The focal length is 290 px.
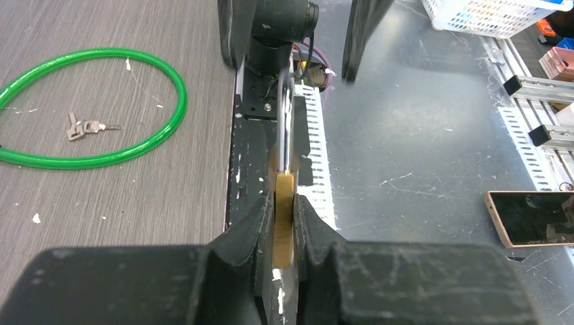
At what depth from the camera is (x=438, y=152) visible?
0.44m

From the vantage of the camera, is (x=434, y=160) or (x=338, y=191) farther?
(x=434, y=160)

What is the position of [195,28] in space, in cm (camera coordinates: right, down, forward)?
(-14.8, -21.9, 47.2)

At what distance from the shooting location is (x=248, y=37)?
0.13 meters

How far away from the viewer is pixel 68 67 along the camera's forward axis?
0.39m

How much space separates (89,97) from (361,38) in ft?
1.27

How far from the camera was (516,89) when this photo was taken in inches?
21.02

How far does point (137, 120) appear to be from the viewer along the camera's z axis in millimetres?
373

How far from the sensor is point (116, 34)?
435 mm

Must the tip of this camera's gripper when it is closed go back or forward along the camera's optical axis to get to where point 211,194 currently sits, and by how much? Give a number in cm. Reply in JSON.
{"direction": "forward", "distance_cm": 19.6}

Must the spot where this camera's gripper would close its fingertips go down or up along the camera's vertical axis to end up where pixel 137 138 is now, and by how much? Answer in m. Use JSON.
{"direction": "up", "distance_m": 0.049}

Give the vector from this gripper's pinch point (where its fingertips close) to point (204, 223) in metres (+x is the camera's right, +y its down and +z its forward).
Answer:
(-0.090, 0.049, 0.179)

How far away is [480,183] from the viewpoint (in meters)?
0.43

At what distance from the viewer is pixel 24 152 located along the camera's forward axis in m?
0.33

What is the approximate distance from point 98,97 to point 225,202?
220 mm

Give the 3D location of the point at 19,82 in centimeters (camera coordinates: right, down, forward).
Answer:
(-32.6, -9.8, 35.4)

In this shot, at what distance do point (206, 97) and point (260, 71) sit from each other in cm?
8.6

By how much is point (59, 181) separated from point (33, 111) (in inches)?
4.16

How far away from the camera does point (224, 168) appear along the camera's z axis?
36.4cm

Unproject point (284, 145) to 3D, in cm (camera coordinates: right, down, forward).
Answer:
(-0.1, -0.9, 15.1)

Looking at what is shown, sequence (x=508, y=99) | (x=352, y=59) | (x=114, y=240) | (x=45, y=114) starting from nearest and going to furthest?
(x=352, y=59), (x=114, y=240), (x=45, y=114), (x=508, y=99)

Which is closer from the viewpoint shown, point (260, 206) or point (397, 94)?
point (260, 206)

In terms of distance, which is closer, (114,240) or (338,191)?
(114,240)

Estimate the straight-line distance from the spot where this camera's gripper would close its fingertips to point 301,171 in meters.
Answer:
0.23

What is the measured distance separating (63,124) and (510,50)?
826 millimetres

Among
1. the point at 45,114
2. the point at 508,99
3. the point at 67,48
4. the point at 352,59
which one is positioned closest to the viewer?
the point at 352,59

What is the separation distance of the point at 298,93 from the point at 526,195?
14.29 inches
